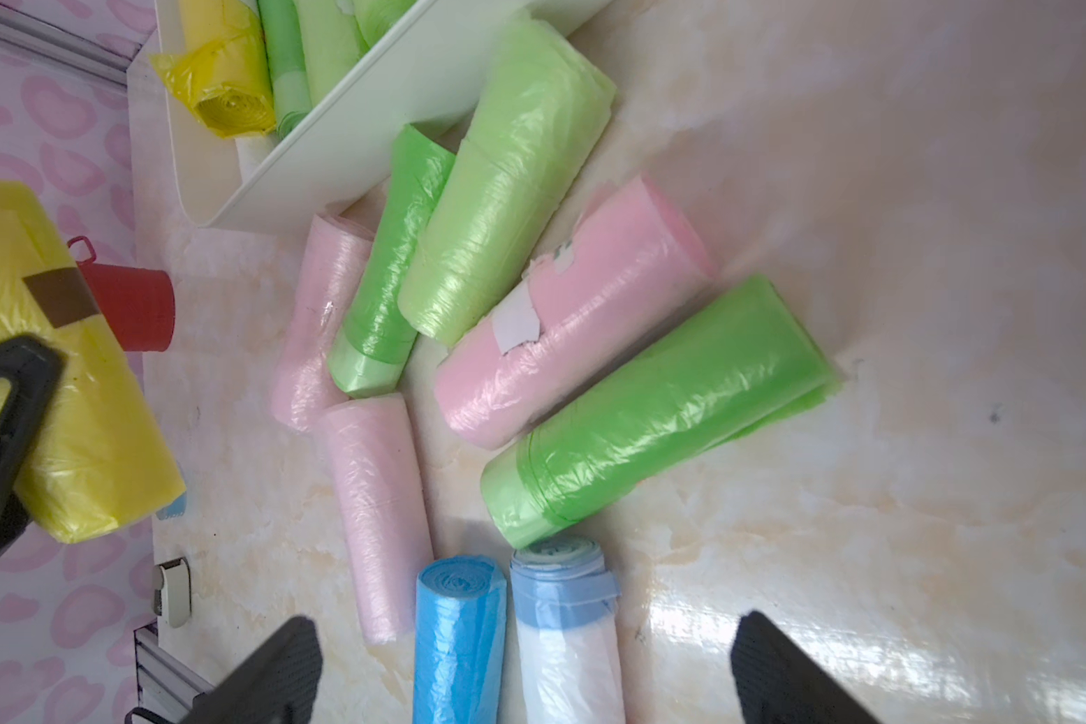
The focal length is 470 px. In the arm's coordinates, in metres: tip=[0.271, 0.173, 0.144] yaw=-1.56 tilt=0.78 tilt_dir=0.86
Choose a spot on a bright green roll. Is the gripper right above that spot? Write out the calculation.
Bright green roll: at (735, 371)
Where the gripper would land: (707, 507)
Error right in the picture ≈ 0.021 m
Error up in the picture ≈ 0.054 m
Picture right, in the arm's axes = (cos(yaw), sin(yaw)) = (cos(-1.56), sin(-1.56)) = (0.011, -1.000)
Picture up, in the arm's axes = (-sin(yaw), cos(yaw)) = (1.000, 0.011)
Move = error right · picture right + error up · picture up = 0.021 · (0.011, -1.000) + 0.054 · (1.000, 0.011) = (0.054, -0.020) m
Target = tip + move = (0.271, 0.173) + (0.054, -0.020) = (0.325, 0.153) m
Distance to move = √(0.054² + (-0.020)²) = 0.058 m
Lined up (within 0.02 m)? 0.058 ≥ 0.02, so no
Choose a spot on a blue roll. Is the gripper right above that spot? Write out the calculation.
Blue roll: at (460, 584)
Where the gripper would land: (707, 507)
Error right in the picture ≈ -0.125 m
Error up in the picture ≈ -0.054 m
Picture right, in the arm's axes = (cos(yaw), sin(yaw)) = (cos(-1.56), sin(-1.56)) = (0.011, -1.000)
Picture up, in the arm's axes = (-sin(yaw), cos(yaw)) = (1.000, 0.011)
Move = error right · picture right + error up · picture up = -0.125 · (0.011, -1.000) + (-0.054) · (1.000, 0.011) = (-0.055, 0.124) m
Target = tip + move = (0.271, 0.173) + (-0.055, 0.124) = (0.216, 0.297) m
Distance to move = √((-0.055)² + 0.124²) = 0.136 m
Lined up (within 0.02 m)? 0.136 ≥ 0.02, so no
